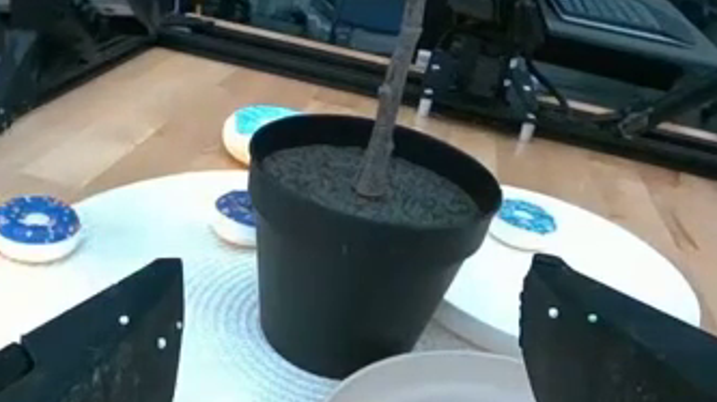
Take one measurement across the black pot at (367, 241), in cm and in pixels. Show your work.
Physical span: about 10.0 cm
Opposite edges: (259, 246), (479, 246)
Span in the image = 479 - 259 = 220 px
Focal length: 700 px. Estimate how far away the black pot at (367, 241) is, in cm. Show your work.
Depth = focal length * physical span / span in the image = 700 * 10.0 / 220 = 31.8 cm
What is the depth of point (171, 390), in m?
0.097
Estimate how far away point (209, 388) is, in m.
0.321
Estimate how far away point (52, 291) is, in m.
0.361
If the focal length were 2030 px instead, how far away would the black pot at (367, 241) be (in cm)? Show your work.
Depth = focal length * physical span / span in the image = 2030 * 10.0 / 220 = 92.3 cm
